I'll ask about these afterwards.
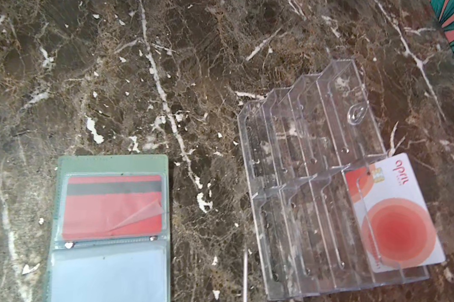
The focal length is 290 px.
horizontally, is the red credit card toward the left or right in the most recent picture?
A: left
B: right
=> A: left
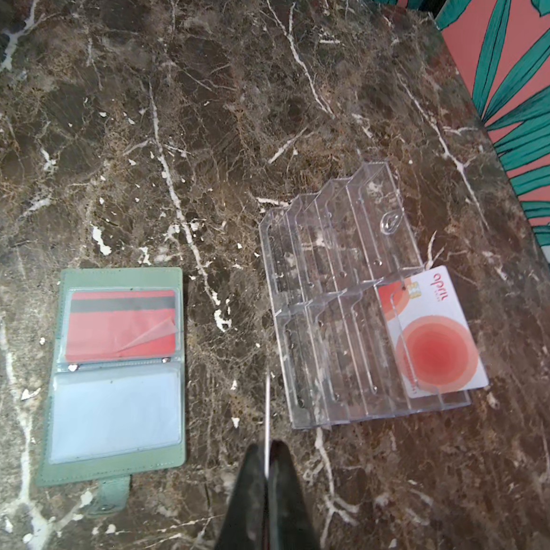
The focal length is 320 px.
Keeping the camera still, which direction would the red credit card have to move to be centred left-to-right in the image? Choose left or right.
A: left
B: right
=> B: right
